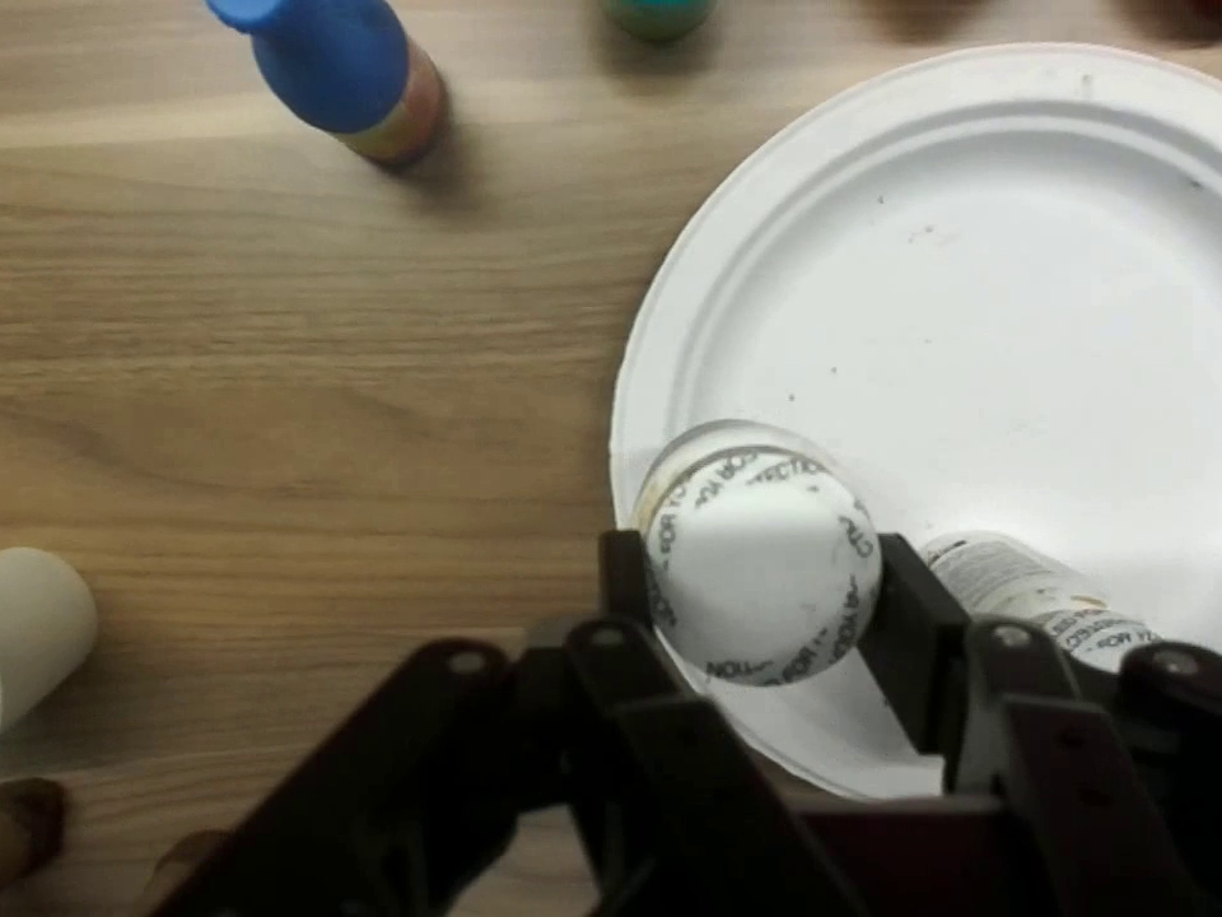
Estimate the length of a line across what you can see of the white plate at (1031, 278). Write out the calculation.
Physical size ≈ 13.3 cm
Edges: (990, 527), (1109, 50)
Apparent size = √((1109 − 990)² + (527 − 50)²) = 492 px
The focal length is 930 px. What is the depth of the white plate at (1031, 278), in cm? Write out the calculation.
Distance from the camera = focal length × physical size ÷ apparent size = 930 × 13.3 ÷ 492 = 25.1 cm
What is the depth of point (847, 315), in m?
0.274
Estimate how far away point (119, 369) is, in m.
0.290
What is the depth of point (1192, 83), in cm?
24.2
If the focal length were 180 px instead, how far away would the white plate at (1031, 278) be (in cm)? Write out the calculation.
Distance from the camera = focal length × physical size ÷ apparent size = 180 × 13.3 ÷ 492 = 4.9 cm
